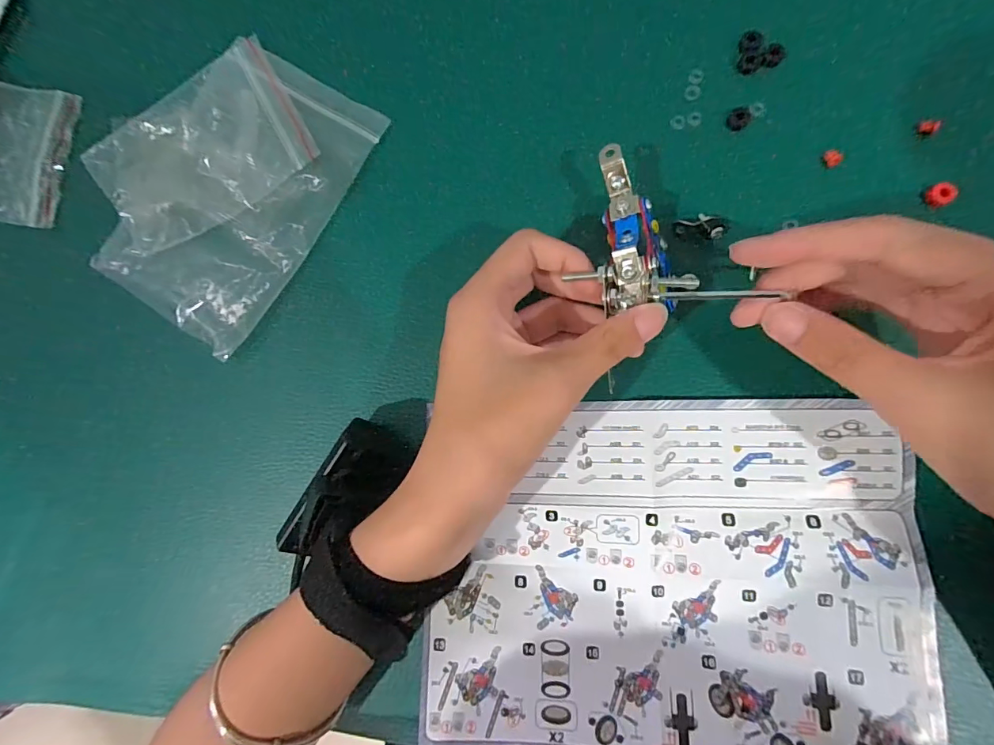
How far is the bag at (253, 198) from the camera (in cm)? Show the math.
Endpoints: (297, 67), (132, 295)
Physical size: about 16.4 cm
Size in pixels = sqrt((297 - 132)^2 + (295 - 67)^2) = 281 px
Focal length: about 440 px
Depth = focal length * physical size / size in pixels = 440 * 16.4 / 281 = 25.7 cm
